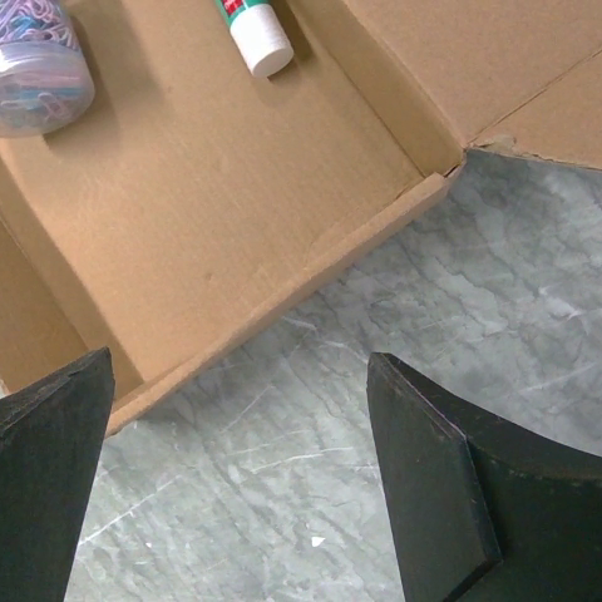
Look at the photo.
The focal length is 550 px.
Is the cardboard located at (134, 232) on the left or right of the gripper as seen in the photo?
The cardboard located at (134, 232)? left.
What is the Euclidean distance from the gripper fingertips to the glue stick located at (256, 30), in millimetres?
It measures 144 mm.
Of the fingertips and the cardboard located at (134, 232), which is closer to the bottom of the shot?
The fingertips are nearer the bottom of the shot than the cardboard located at (134, 232).
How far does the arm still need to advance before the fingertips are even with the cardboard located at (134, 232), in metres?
0.111 m along the approach axis.
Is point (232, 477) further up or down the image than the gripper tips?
In the image, point (232, 477) appears further down.
